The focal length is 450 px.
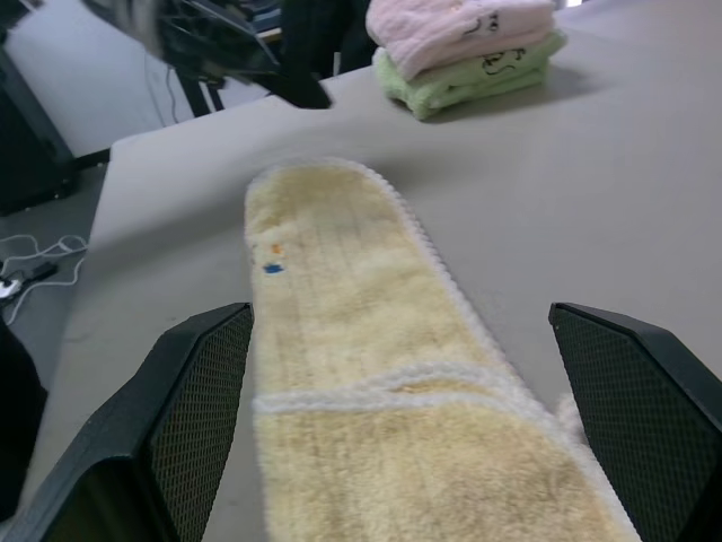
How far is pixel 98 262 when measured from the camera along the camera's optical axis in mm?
346

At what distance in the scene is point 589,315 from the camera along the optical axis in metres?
0.089

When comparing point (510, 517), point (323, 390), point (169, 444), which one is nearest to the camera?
point (169, 444)

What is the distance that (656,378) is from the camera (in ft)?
0.219

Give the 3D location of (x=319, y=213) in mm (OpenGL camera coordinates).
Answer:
(-26, 40, -313)

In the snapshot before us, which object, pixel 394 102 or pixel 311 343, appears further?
pixel 394 102

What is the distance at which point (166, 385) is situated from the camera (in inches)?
2.52

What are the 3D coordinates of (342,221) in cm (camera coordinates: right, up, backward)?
(-1.0, 3.3, -30.1)

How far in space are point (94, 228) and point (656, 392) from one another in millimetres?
433

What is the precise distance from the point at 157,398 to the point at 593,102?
421 mm

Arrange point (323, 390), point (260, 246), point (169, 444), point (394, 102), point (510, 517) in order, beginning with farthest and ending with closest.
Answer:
point (394, 102) > point (260, 246) > point (323, 390) > point (510, 517) > point (169, 444)

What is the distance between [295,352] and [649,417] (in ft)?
0.578

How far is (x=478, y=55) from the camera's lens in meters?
0.405

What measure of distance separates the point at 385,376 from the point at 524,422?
6.2cm

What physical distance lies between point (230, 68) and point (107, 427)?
0.274 meters

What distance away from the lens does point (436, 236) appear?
276mm

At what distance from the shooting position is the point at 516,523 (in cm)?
14.7

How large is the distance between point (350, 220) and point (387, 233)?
0.033 meters

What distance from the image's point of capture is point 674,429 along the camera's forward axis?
6.3cm

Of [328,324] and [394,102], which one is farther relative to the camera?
[394,102]

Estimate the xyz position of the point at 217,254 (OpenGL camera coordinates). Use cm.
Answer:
(-9.9, 1.2, -31.6)

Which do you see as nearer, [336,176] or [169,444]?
[169,444]

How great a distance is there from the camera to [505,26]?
0.375m
